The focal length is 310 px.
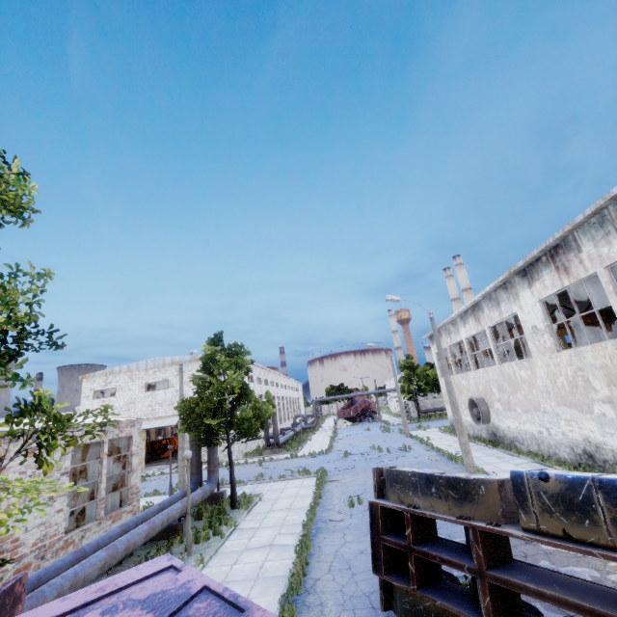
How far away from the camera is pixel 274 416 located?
33812 millimetres

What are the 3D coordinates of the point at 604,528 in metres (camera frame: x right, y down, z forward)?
(4.03, 2.99, 4.19)

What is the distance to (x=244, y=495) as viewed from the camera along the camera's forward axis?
57.8 feet

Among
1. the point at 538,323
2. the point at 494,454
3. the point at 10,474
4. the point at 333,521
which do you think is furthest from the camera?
the point at 494,454

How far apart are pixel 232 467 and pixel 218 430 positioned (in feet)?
6.93

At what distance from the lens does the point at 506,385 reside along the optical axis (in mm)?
19641

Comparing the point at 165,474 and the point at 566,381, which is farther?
the point at 165,474

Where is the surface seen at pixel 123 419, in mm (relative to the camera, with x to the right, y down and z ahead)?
(-8939, 5392, 14938)

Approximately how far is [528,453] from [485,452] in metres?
2.81

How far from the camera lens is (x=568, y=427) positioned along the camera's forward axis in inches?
581

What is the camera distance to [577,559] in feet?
25.5

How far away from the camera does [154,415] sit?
35.1 metres

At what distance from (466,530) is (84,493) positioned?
58.9ft

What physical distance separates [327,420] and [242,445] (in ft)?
160

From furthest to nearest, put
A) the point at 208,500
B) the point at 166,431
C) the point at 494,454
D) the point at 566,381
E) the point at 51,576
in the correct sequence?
the point at 166,431, the point at 494,454, the point at 208,500, the point at 566,381, the point at 51,576

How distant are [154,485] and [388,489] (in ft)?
81.5

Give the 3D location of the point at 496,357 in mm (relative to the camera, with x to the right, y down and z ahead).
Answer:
(12403, 3220, 20406)

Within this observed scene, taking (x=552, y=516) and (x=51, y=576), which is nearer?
(x=552, y=516)

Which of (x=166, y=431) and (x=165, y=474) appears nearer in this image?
(x=165, y=474)

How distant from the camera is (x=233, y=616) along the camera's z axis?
234 cm

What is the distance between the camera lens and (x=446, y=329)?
2831 centimetres

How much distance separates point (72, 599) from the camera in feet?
9.33

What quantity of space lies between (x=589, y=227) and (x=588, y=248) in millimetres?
817
